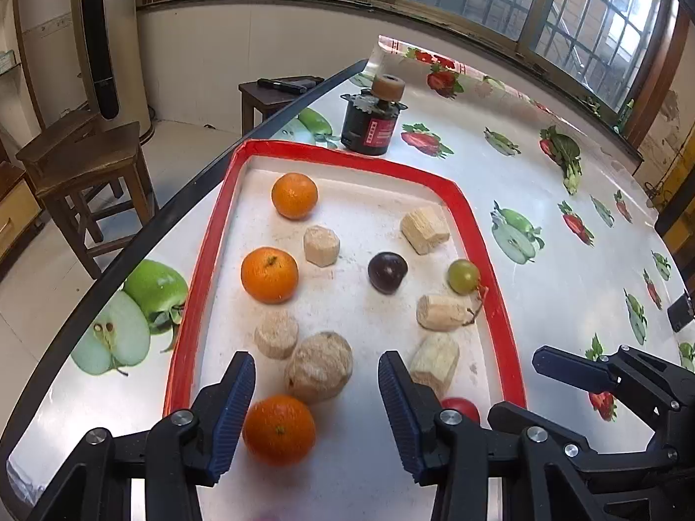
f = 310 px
how far is the fruit-print tablecloth at (553, 262) from the green grape at (463, 276) in real life
A rough figure will do.
17 cm

Checking: how far is the red-rimmed white tray at (202, 262) from my camera right now? A rough figure will do.
17 cm

Of the two, the dark plum at (386, 272) and the cork-coloured wheel at (388, 87), which one is farther back?
The cork-coloured wheel

